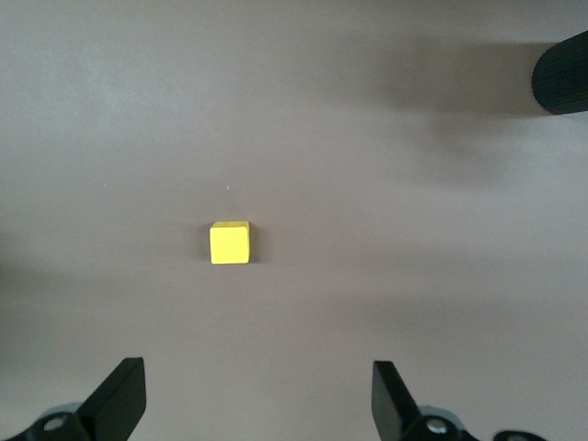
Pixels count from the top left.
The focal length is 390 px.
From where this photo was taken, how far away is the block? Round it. ~51 centimetres
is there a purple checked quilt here No
